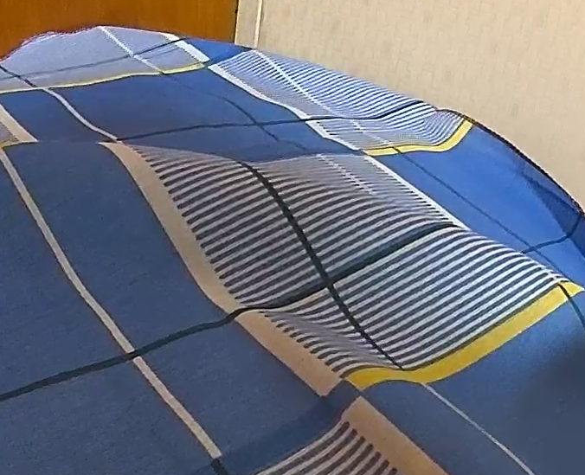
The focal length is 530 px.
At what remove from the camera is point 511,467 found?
124 mm

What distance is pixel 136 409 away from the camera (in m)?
0.127

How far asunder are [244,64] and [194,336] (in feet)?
0.994

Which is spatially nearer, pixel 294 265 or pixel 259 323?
pixel 259 323

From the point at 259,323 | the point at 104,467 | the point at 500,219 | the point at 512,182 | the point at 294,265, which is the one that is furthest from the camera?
the point at 512,182

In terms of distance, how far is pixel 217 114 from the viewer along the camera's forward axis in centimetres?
32.2

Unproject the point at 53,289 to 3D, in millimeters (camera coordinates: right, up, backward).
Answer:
(-76, -15, -158)

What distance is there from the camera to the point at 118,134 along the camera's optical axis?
0.899 feet

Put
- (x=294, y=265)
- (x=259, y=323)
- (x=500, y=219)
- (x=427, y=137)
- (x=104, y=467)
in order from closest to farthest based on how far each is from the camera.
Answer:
(x=104, y=467)
(x=259, y=323)
(x=294, y=265)
(x=500, y=219)
(x=427, y=137)

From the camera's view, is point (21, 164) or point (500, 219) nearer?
point (21, 164)

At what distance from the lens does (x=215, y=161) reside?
0.655 feet

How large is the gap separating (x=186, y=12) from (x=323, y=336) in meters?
0.445

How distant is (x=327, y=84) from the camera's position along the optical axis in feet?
1.340

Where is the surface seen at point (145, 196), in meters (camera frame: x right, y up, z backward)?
(-0.050, 0.015, -0.184)

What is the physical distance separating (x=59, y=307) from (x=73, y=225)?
3.5cm

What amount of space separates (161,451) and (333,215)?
0.108m

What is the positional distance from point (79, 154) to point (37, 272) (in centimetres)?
5.0

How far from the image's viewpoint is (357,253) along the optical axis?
0.628 ft

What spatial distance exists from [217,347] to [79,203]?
74 mm

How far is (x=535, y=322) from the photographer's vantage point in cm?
19.4

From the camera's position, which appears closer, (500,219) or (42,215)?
(42,215)

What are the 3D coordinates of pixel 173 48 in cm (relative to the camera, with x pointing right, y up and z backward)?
(-8.5, 15.9, -41.6)

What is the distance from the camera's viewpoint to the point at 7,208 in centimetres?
17.0
